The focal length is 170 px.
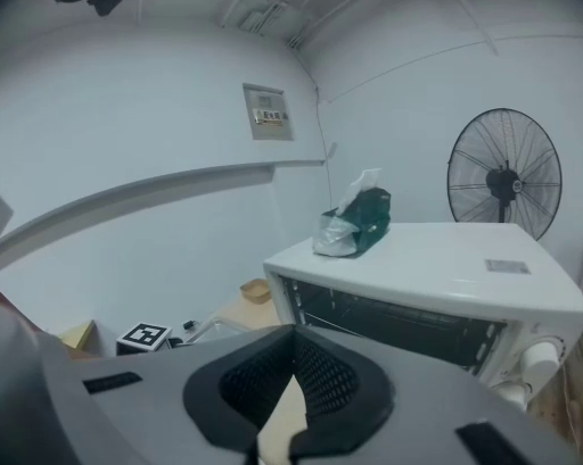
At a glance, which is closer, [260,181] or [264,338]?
[264,338]

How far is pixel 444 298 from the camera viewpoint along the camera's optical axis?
0.11 m

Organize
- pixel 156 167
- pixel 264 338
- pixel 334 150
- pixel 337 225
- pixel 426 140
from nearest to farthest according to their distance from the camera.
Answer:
pixel 264 338, pixel 337 225, pixel 156 167, pixel 426 140, pixel 334 150

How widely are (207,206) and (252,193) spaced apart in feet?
1.33

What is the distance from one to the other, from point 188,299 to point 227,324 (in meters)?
0.86

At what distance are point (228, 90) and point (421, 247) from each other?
1696mm

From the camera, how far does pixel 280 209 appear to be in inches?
63.57

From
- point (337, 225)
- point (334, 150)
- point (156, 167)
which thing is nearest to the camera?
point (337, 225)

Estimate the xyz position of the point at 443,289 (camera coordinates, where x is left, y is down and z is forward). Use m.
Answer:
(-0.133, 0.048, 0.115)

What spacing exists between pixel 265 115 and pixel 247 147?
42.3 centimetres

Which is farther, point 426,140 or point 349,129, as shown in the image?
point 349,129

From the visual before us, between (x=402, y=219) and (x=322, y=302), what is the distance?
142.2cm

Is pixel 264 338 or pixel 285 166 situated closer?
pixel 264 338

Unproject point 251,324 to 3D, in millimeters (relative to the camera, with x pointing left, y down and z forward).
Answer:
(140, 315, 534)

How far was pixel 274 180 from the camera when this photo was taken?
157.8 cm

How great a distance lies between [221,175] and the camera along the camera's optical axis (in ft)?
4.37

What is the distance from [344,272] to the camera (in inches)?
7.86

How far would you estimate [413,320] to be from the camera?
0.35 metres

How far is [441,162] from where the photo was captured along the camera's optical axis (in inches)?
41.60

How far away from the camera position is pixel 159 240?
1.06 m

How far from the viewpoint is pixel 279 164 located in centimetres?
155.5

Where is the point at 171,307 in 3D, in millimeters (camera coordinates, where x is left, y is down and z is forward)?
(916, 556, 1084)

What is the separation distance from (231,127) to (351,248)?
1.42 metres
